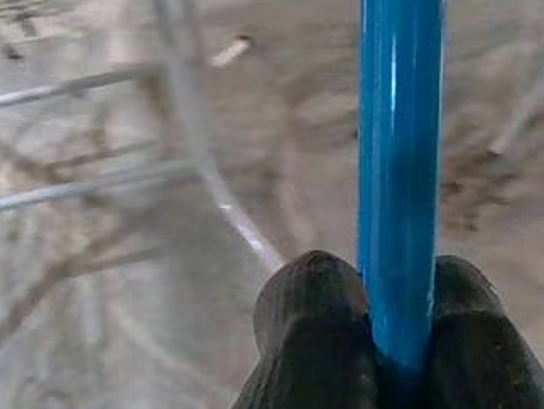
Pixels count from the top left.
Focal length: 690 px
The camera is separated from the point at [473, 205] by 0.97 m.
The estimated depth of the point at [384, 257] from the camera is 0.07 m.
The distance between the lens and the point at [176, 320] is 0.93 m.
The distance between the camera and the point at [328, 332] comes out to 0.07 m.
